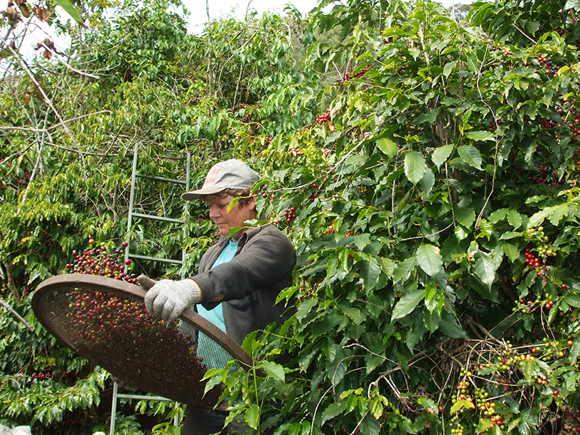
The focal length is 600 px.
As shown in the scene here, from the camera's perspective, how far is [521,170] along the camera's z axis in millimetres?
1765

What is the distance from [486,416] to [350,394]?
0.33 metres

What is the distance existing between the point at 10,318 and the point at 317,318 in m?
3.60

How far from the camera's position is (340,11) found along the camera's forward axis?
2584 millimetres

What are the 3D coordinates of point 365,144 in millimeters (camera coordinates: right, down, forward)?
(222, -213, 1747)

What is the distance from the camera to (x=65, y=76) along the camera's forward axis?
519 cm

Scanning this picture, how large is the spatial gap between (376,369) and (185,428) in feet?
2.31

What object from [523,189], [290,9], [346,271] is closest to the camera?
[346,271]

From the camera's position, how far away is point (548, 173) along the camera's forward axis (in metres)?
1.72

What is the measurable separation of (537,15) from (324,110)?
0.97m

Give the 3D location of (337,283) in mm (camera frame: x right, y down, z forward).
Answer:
(129, 179, 1628)

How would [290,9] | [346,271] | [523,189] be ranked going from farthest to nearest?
[290,9] > [523,189] > [346,271]

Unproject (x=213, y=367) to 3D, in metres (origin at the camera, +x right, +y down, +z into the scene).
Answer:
(-0.21, 0.42, 1.66)

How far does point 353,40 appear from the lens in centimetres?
232

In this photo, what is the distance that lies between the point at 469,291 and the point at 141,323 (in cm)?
90

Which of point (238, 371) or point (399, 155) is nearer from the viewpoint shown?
point (238, 371)

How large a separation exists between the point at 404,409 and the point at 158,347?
0.66m

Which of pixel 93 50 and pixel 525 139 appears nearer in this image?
pixel 525 139

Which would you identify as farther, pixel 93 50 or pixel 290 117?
pixel 93 50

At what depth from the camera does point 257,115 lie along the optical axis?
503 cm

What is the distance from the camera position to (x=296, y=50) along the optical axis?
571cm

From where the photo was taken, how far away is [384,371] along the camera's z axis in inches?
62.3

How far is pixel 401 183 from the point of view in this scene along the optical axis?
1.72 meters
